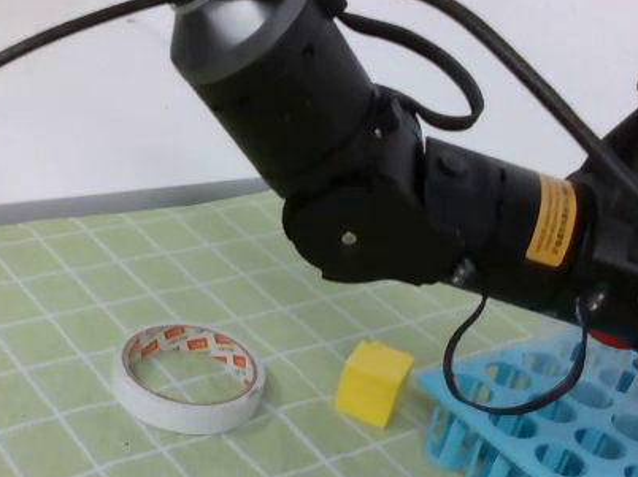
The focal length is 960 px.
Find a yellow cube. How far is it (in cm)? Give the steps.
Location: (373, 384)
Edges: (356, 419), (386, 346)
Size in the image = sqrt((386 - 356)**2 + (419 - 346)**2) = 79 px
True size ~ 5.0 cm
Distance from the camera = focal length * true size / size in the image = 960 * 5.0 / 79 = 60.8 cm
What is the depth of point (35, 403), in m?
0.57
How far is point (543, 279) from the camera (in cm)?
42.2
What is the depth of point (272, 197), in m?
0.87
